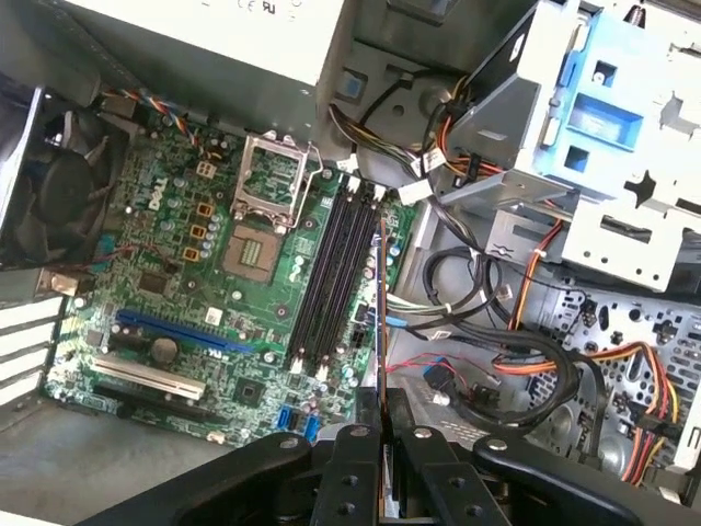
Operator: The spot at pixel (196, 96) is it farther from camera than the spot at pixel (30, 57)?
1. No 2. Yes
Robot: 2.
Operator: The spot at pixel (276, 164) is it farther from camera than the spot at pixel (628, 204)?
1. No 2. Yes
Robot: 2.
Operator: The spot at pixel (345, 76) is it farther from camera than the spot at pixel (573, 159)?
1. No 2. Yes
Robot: 2.
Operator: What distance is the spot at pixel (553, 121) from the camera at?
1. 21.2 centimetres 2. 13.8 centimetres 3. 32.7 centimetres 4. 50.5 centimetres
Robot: 1.
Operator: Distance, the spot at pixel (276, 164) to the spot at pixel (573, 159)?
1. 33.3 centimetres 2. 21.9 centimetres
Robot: 2.
